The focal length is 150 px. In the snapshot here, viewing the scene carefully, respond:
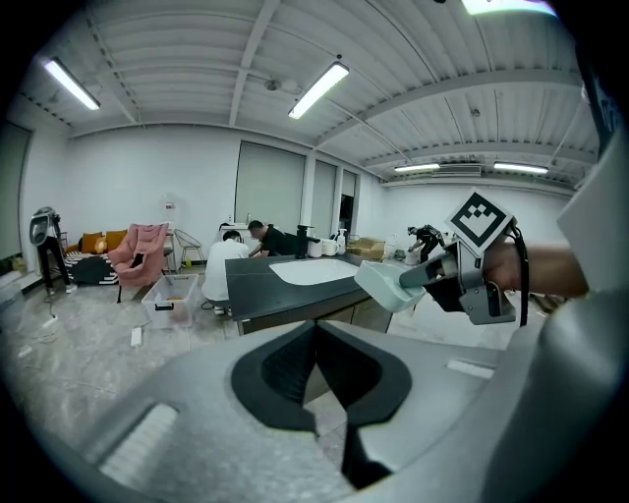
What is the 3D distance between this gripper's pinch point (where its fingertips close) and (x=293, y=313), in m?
0.282

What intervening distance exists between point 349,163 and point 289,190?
208.7cm

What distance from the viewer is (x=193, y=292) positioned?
3.840 ft

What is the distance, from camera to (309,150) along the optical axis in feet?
10.799

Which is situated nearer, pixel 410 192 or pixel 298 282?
pixel 298 282

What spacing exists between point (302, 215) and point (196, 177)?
7.995 ft

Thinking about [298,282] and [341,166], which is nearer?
[298,282]

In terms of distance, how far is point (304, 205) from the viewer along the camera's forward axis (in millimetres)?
3565

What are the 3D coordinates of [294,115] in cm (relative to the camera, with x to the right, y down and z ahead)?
(-31.0, -204.0, 175.9)

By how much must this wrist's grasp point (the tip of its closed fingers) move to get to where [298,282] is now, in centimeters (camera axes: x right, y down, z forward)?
(-6.6, 5.6, 39.2)

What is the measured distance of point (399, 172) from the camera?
4.222 metres

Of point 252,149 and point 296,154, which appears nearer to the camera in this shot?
point 252,149

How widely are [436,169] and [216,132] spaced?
17.616 feet

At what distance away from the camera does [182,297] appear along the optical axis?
135.3cm

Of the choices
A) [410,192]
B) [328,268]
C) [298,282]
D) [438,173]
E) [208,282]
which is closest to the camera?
[298,282]

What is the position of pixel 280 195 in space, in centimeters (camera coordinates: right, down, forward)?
(-79.4, -129.4, 325.9)

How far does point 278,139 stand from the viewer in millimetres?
2832

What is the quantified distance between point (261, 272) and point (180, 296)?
1.632 meters

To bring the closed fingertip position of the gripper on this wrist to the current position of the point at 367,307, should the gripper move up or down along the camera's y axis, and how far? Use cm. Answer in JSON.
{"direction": "down", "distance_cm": 18.8}

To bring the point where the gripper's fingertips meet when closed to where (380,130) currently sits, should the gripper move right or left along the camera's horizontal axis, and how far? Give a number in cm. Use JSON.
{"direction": "right", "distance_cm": 128.6}

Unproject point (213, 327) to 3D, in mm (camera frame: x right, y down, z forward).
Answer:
(-895, 681, 1078)

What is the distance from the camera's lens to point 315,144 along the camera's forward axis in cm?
306.8

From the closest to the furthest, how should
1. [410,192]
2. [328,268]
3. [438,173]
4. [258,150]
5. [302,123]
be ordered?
[328,268] → [302,123] → [258,150] → [438,173] → [410,192]

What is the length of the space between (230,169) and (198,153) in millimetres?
701

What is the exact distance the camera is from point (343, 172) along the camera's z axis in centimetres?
410.7

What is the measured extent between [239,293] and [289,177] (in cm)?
347.8

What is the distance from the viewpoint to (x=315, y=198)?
3812 millimetres
